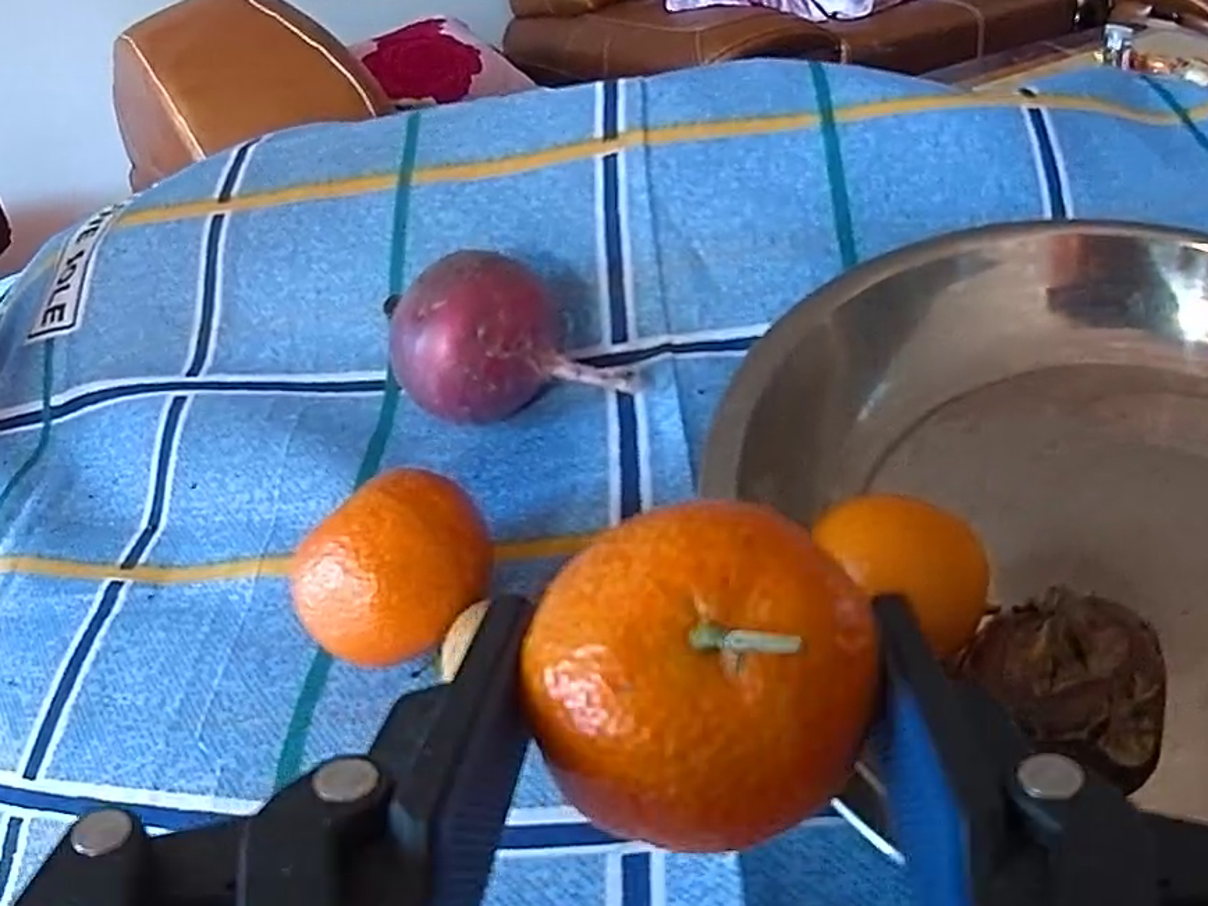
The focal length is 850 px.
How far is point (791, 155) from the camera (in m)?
0.29
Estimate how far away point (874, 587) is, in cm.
16.0
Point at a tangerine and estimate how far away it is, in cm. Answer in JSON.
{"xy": [703, 658], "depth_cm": 9.1}
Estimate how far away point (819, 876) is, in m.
0.14
